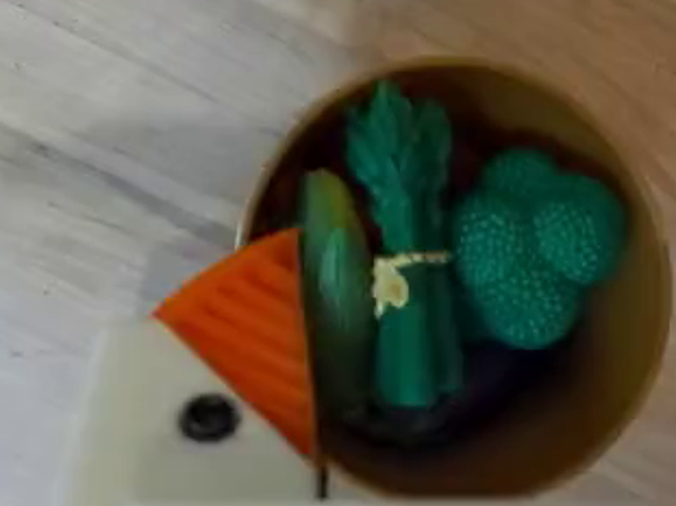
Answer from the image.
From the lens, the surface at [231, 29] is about 32.8 centimetres away.
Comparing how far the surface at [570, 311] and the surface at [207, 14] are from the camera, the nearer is the surface at [570, 311].
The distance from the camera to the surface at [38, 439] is 30.9 centimetres.
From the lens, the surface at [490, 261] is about 24.9 centimetres away.
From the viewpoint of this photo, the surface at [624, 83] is 36.1 centimetres away.
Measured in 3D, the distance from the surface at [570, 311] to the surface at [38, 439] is 20.6 centimetres.
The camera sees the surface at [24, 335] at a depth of 30.9 centimetres.
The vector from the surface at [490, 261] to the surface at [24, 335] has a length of 18.3 centimetres.
